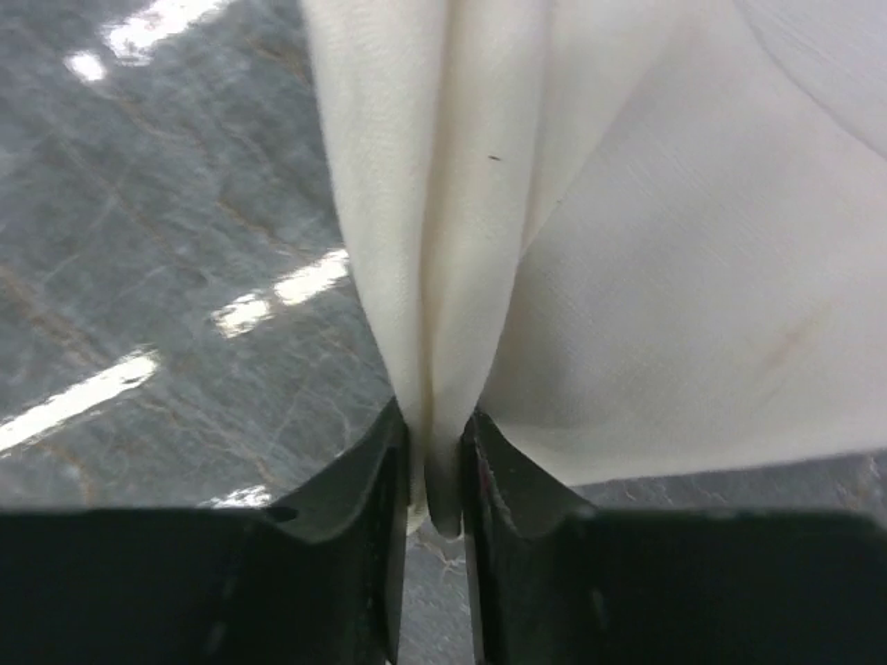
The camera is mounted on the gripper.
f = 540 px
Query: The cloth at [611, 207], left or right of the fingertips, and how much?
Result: 42 mm right
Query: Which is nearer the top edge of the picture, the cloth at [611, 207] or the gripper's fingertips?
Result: the cloth at [611, 207]
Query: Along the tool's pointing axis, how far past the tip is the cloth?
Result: 24 mm
